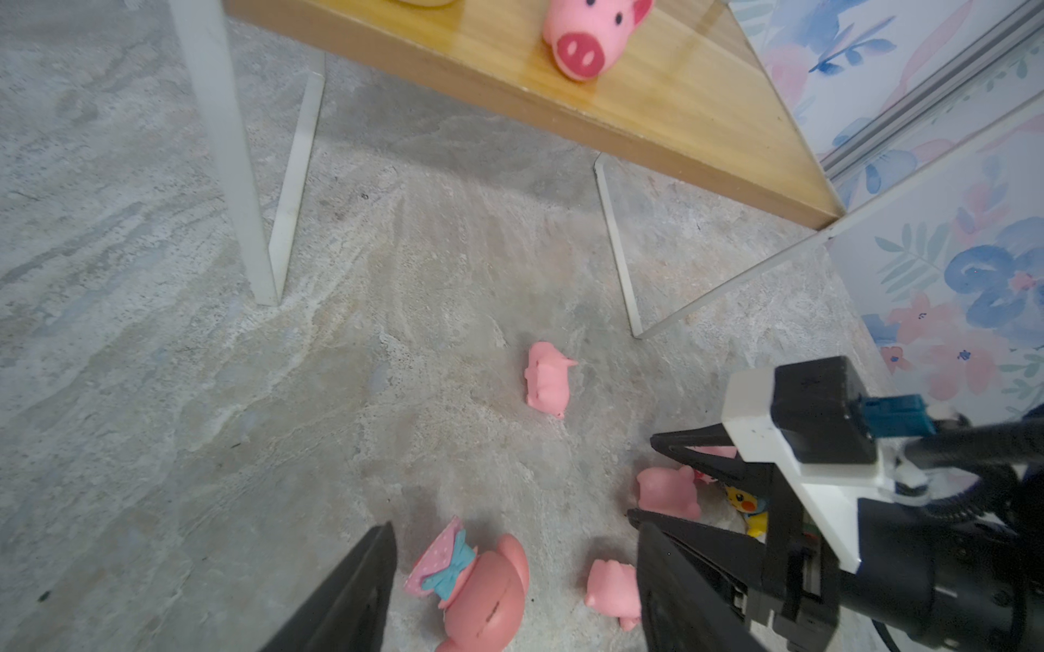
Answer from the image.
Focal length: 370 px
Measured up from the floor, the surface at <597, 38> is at 176 mm.
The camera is 227 mm above the floor.
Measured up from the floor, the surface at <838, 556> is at 112 mm.
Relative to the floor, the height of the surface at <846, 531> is 120 mm.
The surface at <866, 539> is 116 mm above the floor.
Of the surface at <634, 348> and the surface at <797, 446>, the surface at <797, 446> is higher.
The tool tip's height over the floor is 129 mm.
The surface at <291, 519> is 0 mm above the floor.
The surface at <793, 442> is 136 mm above the floor.
